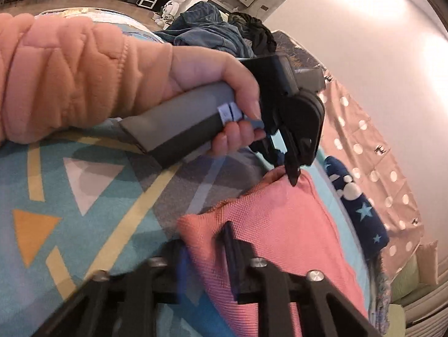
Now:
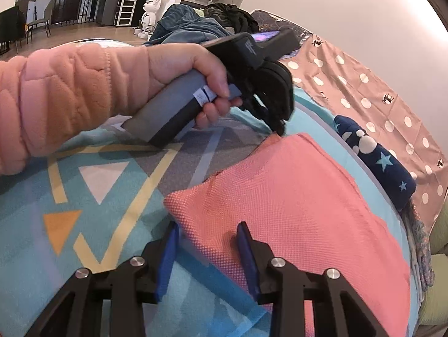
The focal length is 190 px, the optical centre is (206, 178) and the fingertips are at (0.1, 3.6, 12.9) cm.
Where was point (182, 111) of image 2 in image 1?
[201, 125]
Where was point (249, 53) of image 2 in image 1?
[286, 76]
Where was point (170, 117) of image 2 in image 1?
[186, 128]
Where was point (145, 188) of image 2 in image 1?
[139, 205]
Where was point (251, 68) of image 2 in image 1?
[285, 94]
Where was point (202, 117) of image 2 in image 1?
[222, 138]
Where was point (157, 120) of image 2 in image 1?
[169, 127]
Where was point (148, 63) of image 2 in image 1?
[171, 63]
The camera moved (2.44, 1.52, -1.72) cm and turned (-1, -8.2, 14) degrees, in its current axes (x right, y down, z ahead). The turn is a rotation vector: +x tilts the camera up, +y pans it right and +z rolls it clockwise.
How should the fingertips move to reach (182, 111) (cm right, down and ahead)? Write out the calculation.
Same point in image 1: (201, 125)
Lens distortion: small
With the camera's turn undone = (201, 125) rotated by (1, 8.2, -14) degrees = (215, 121)
Shift in x = 215 − 182 = 33 px
Pixels from centre = 215 − 206 = 9 px
Depth = (focal length × move right − pixels from centre × move ahead) / shift = (190 × 2.44 − 9 × (-1.72)) / 33 = (463.6 − (-15.48)) / 33 = 479.08 / 33 = 14.5 cm
Right of the camera ≈ -1.9 cm
Down from the camera ≈ -5.3 cm
Offset = (right, down, depth) − fingertips = (-1.9, -5.3, 14.5) − (0.1, 3.6, 12.9) = (-2.0, -8.9, 1.6) cm
Would the fingertips close on that exact spot? no
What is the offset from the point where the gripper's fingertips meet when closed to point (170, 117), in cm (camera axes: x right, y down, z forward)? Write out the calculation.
Same point in image 1: (186, 128)
Lens distortion: small
With the camera's turn undone = (186, 128) rotated by (1, 8.2, -14) degrees = (201, 128)
Shift in x = 201 − 170 = 31 px
Pixels from centre = 201 − 206 = -5 px
Depth = (focal length × move right − pixels from centre × move ahead) / shift = (190 × 2.44 − (-5) × (-1.72)) / 31 = (463.6 − 8.6) / 31 = 455 / 31 = 14.7 cm
Right of the camera ≈ -2.9 cm
Down from the camera ≈ -4.9 cm
Offset = (right, down, depth) − fingertips = (-2.9, -4.9, 14.7) − (0.1, 3.6, 12.9) = (-3.0, -8.5, 1.8) cm
Would the fingertips close on that exact spot? no
